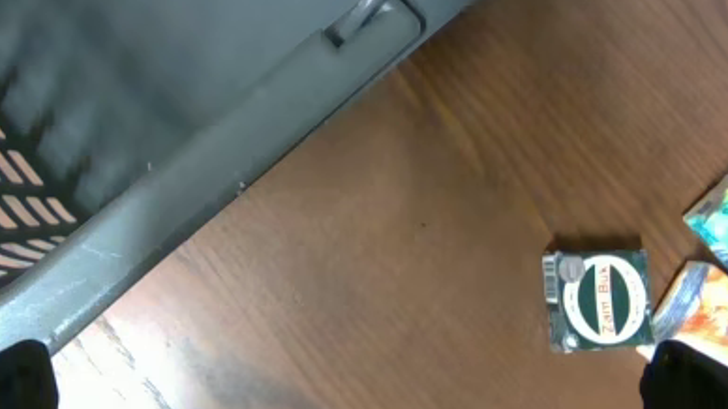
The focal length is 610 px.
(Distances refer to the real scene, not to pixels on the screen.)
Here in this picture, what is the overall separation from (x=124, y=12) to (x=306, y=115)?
0.30 metres

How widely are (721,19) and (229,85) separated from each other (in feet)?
1.21

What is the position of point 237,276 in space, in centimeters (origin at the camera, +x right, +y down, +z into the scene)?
(-8.2, 4.6, 39.5)

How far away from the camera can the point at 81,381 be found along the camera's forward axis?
37.8 centimetres

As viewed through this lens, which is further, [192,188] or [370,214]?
[370,214]

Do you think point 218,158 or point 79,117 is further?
point 79,117

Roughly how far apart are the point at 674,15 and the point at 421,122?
0.21m

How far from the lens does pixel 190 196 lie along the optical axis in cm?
12.2

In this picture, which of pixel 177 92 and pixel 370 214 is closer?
pixel 177 92

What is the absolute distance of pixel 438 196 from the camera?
0.42m

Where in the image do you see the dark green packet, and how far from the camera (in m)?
[597,301], 0.398 m

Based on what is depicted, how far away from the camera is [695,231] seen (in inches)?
16.94

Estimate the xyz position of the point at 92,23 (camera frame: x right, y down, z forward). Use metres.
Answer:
(-0.169, -0.113, 0.366)

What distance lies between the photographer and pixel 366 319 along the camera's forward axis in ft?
1.32

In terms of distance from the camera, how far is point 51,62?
0.36m

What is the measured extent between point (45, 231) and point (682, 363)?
302 mm

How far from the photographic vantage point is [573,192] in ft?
1.41

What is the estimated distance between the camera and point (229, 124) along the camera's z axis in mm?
123
